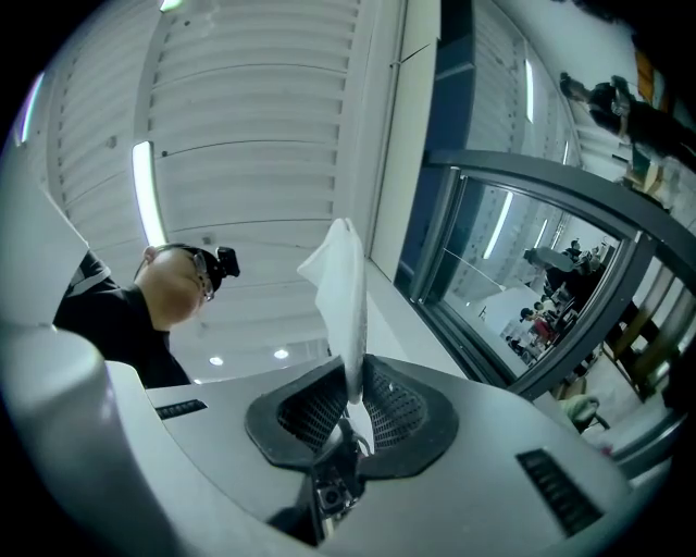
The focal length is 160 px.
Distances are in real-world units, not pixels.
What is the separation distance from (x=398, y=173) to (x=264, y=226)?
4.354ft

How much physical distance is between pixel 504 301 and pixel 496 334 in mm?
182

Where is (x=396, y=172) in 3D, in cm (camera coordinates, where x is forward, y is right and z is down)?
(108.0, 32.1, -77.7)

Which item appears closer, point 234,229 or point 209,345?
point 234,229

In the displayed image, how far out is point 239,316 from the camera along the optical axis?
1967 mm

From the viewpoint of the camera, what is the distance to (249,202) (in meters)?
1.35

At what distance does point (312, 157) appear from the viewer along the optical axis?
1.33 m

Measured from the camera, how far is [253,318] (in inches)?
81.27

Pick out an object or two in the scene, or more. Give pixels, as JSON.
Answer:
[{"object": "slipper", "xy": [346, 293]}]

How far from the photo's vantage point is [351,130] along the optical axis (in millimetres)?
1153

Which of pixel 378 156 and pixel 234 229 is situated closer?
pixel 378 156

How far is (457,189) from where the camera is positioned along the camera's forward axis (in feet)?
2.30

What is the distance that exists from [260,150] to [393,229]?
4.460 ft

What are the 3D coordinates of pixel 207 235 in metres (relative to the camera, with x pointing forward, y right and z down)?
(1.347, -1.494, -0.433)

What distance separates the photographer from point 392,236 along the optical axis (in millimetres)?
1229

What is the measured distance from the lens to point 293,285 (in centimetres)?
200.2

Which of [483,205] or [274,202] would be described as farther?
[274,202]

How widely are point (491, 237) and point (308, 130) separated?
5.448 ft
